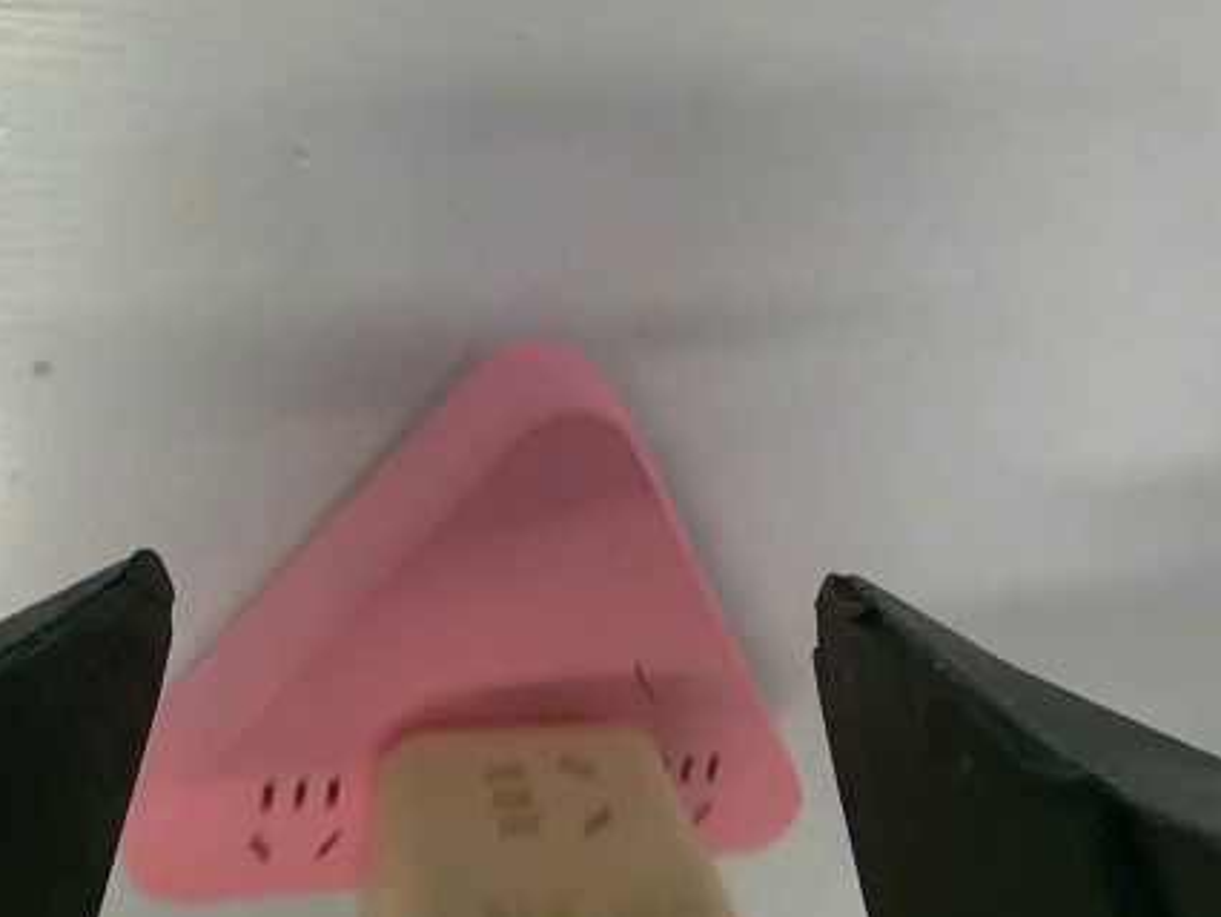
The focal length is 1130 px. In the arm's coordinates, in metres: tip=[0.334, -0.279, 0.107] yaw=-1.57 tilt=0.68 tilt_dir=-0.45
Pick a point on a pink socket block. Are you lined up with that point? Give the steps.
Pink socket block: pixel (511, 580)
Where the gripper would land if lowered straight down: (360, 427)
Offset right in the picture: about 0.020 m
Offset up in the picture: about -0.020 m
Picture right, in the arm's axes = (cos(yaw), sin(yaw)) = (cos(-1.57), sin(-1.57)) = (0.001, -1.000)
Picture up, in the arm's axes = (-sin(yaw), cos(yaw)) = (1.000, 0.001)
Move = offset right * picture right + offset up * picture up = 0.020 * (0.001, -1.000) + (-0.020) * (1.000, 0.001) = (-0.020, -0.020) m
Target = tip + move = (0.334, -0.279) + (-0.020, -0.020) = (0.314, -0.299) m
Distance to move = sqrt((-0.020)^2 + (-0.020)^2) = 0.028 m
Lined up (within 0.02 m)? 0.028 >= 0.02, so no
